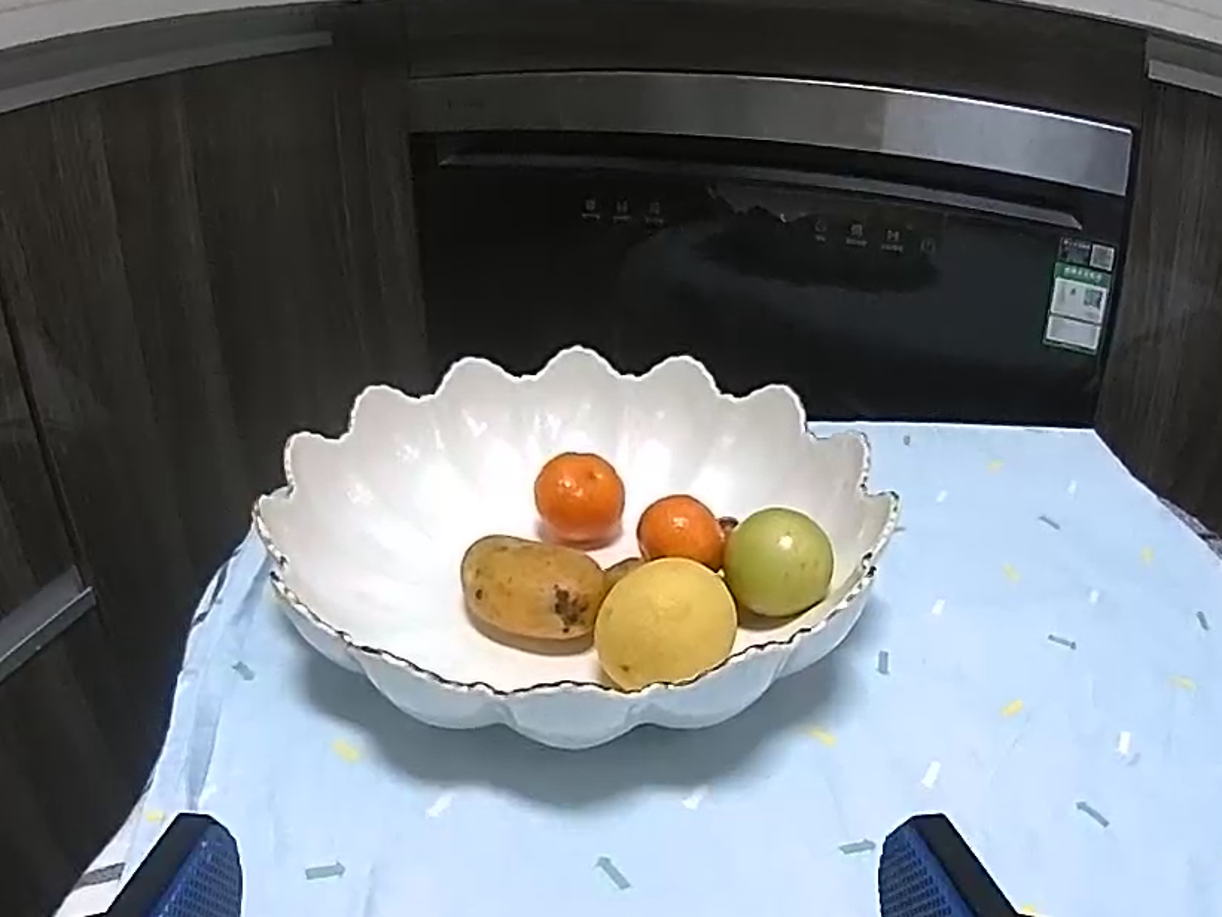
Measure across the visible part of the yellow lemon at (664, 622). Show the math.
Actual span ≈ 5.6 cm
Edges: (593, 634), (735, 611)
Span in pixels = sqrt((735 - 593)^2 + (634 - 611)^2) = 144 px
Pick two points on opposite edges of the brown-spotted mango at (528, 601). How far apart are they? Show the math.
Actual span ≈ 4.3 cm
Edges: (522, 640), (539, 542)
Span in pixels = sqrt((539 - 522)^2 + (640 - 542)^2) = 99 px
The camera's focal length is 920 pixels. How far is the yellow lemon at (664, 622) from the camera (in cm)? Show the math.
Distance = focal length * actual span / span in pixels = 920 * 5.6 / 144 = 35.8 cm
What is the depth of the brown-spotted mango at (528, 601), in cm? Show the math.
Distance = focal length * actual span / span in pixels = 920 * 4.3 / 99 = 40.0 cm
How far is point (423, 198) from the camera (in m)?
0.751
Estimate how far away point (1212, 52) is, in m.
0.420
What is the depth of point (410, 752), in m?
0.358
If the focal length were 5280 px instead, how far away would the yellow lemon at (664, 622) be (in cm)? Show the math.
Distance = focal length * actual span / span in pixels = 5280 * 5.6 / 144 = 205.3 cm
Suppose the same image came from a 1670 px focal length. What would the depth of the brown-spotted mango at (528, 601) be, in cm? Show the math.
Distance = focal length * actual span / span in pixels = 1670 * 4.3 / 99 = 72.5 cm
